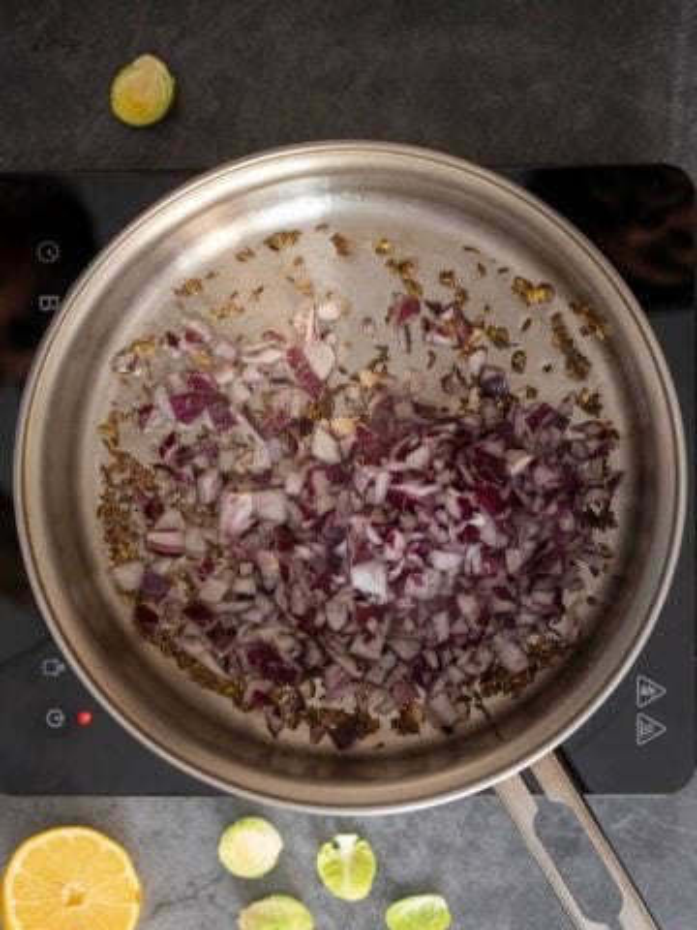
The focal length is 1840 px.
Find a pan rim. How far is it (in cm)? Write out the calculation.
Position in the image: (606, 279)
Edge pixels: (26, 547), (676, 402)
Apparent span = √((676 − 26)² + (547 − 402)²) = 666 px
True span ≈ 29.7 cm
Depth = focal length × true span ÷ apparent span = 1840 × 29.7 ÷ 666 = 82.1 cm
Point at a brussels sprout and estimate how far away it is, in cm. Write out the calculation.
Position in the image: (142, 92)
Edge pixels: (126, 123), (157, 59)
Apparent span = √((157 − 126)² + (123 − 59)²) = 71 px
True span ≈ 3.3 cm
Depth = focal length × true span ÷ apparent span = 1840 × 3.3 ÷ 71 = 85.5 cm
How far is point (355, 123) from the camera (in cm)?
86.6
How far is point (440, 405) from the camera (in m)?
0.843
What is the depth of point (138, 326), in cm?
86.0
